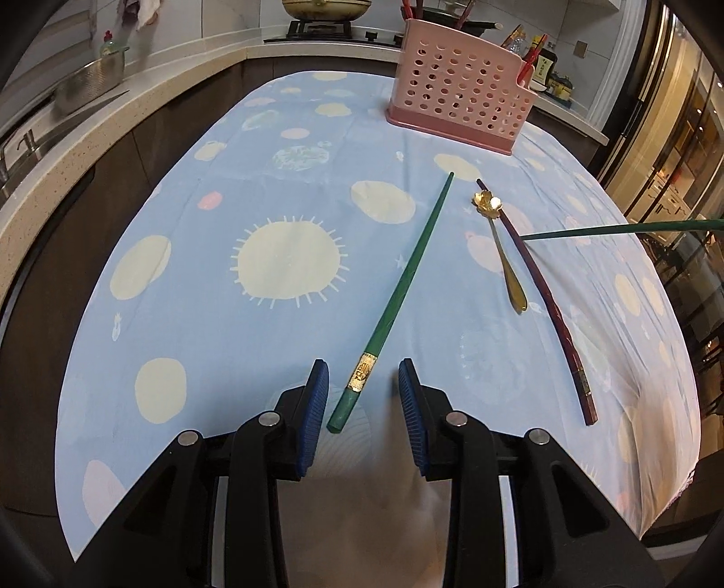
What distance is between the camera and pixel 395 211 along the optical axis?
0.646 feet

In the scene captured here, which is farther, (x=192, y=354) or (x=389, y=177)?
(x=389, y=177)

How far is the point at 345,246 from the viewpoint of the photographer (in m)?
0.170

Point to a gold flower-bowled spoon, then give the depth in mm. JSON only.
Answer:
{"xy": [500, 247], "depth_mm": 196}

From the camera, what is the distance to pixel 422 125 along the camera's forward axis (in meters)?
0.300

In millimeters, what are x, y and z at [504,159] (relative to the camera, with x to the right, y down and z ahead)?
(187, -177, 303)

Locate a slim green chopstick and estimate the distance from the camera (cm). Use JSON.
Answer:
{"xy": [407, 281], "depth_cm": 16.3}

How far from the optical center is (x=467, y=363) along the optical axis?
13.8 centimetres

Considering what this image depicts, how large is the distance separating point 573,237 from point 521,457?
26.9 cm

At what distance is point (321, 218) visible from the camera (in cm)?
18.2

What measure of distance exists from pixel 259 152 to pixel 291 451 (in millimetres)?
249

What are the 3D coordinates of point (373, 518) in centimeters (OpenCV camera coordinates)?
(0.4, 9.6, 9.0)

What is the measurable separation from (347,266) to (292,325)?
1.93 inches

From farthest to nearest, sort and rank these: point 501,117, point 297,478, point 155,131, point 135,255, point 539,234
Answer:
1. point 155,131
2. point 501,117
3. point 539,234
4. point 135,255
5. point 297,478

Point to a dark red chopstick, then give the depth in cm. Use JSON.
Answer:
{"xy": [545, 291], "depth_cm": 17.4}

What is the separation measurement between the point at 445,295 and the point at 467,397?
62 millimetres

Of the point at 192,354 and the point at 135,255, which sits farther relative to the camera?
the point at 135,255

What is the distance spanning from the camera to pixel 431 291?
161mm

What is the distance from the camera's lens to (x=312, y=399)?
0.293ft

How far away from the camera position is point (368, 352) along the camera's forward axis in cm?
13.5
